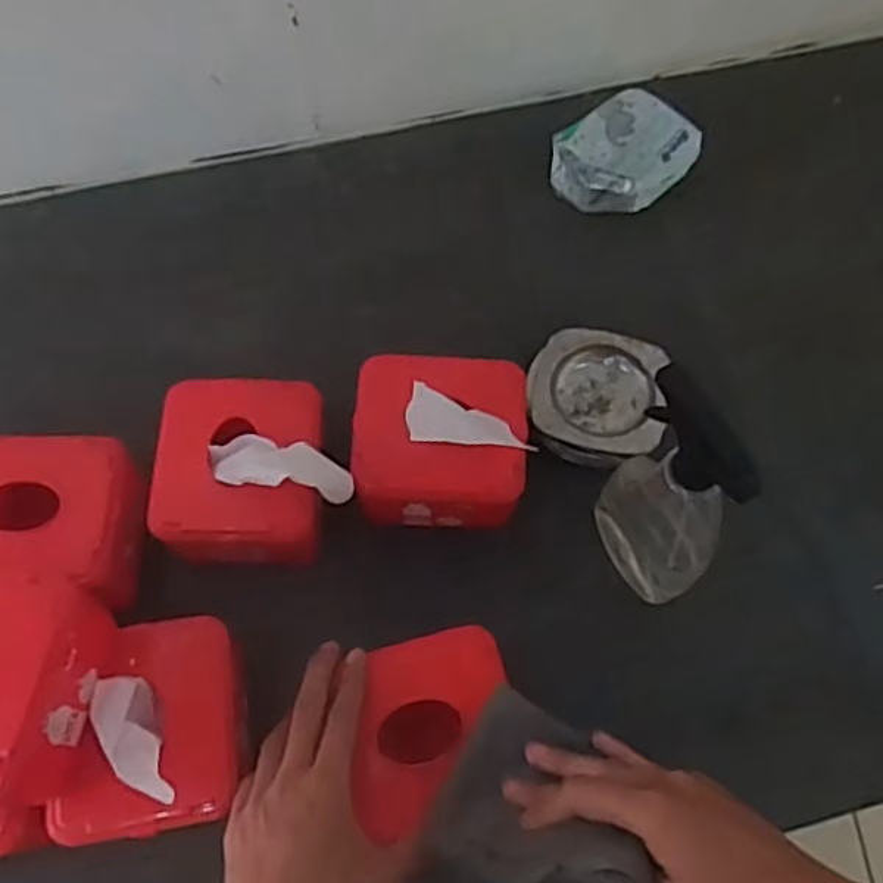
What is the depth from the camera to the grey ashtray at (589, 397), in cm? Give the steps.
Edges: (526, 399), (664, 399)
Physical size across the view ≈ 11.6 cm
Apparent size = 664 - 526 = 138 px
Focal length ≈ 850 px
Distance from the camera = focal length × physical size / apparent size = 850 × 11.6 / 138 = 71.4 cm
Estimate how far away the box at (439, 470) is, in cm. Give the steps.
Edges: (351, 440), (527, 440)
Physical size across the view ≈ 13.5 cm
Apparent size = 527 - 351 = 176 px
Distance from the camera = focal length × physical size / apparent size = 850 × 13.5 / 176 = 65.2 cm
